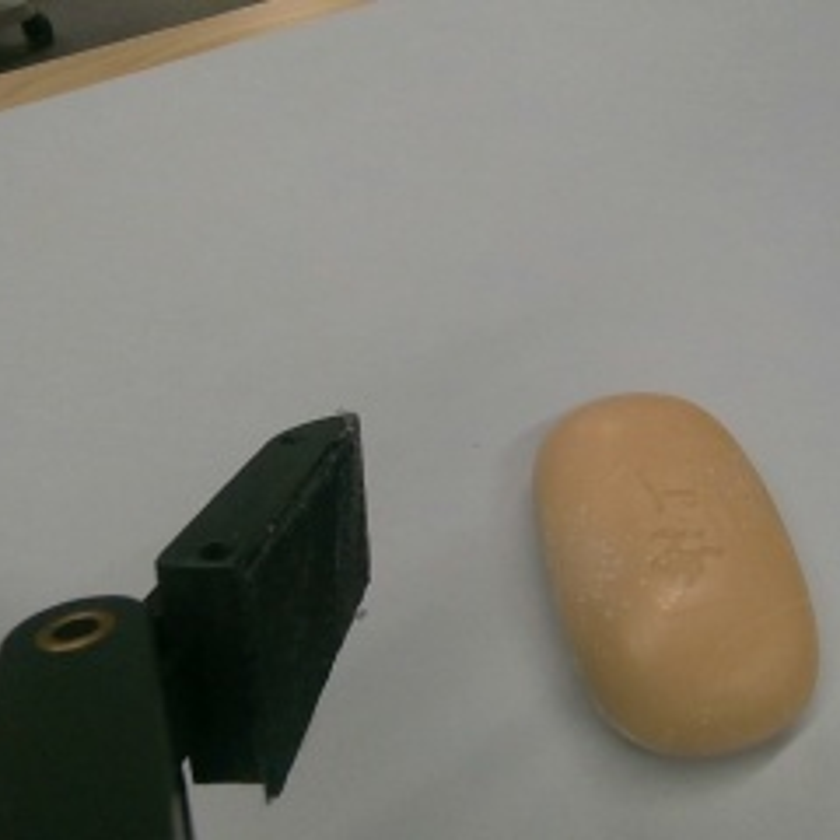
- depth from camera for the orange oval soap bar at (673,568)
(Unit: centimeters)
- Close to 16.6cm.
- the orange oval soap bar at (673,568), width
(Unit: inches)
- 2.1in or so.
